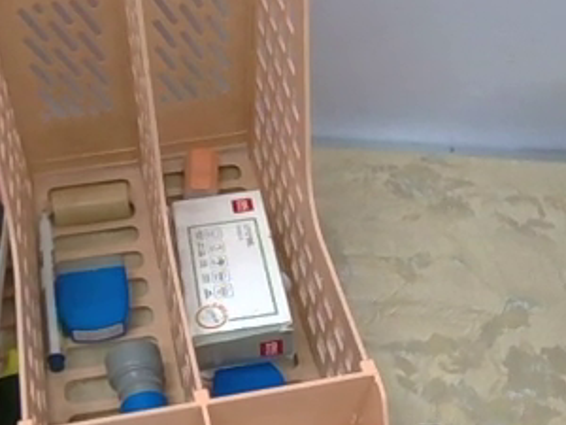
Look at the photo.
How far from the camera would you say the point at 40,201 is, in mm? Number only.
548
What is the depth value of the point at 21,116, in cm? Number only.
52.8
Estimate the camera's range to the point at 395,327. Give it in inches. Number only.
20.1
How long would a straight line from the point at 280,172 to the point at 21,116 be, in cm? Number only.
17.4
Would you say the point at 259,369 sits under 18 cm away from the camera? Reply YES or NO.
NO
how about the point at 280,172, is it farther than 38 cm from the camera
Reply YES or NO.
YES
